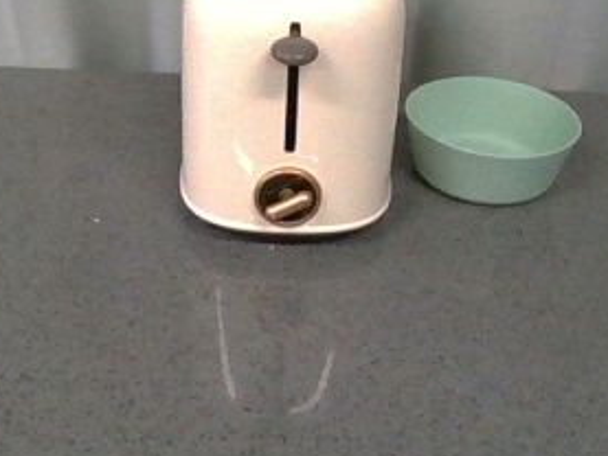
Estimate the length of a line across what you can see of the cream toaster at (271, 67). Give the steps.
True size ~ 12.3 cm
Opposite edges: (182, 66), (399, 69)
Size in pixels = sqrt((399 - 182)**2 + (69 - 66)**2) = 217 px
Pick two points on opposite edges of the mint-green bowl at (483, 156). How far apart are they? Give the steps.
True size ~ 11.5 cm
Opposite edges: (411, 140), (576, 140)
Size in pixels = 576 - 411 = 165 px
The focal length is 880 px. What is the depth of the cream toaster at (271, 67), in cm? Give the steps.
Depth = focal length * true size / size in pixels = 880 * 12.3 / 217 = 49.9 cm
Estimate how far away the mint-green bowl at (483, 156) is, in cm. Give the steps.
Depth = focal length * true size / size in pixels = 880 * 11.5 / 165 = 61.3 cm
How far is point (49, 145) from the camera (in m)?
0.662
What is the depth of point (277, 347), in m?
0.470
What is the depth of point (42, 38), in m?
0.753
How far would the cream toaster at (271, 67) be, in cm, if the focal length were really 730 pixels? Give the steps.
Depth = focal length * true size / size in pixels = 730 * 12.3 / 217 = 41.4 cm
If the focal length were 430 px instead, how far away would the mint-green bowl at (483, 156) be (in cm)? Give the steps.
Depth = focal length * true size / size in pixels = 430 * 11.5 / 165 = 30.0 cm
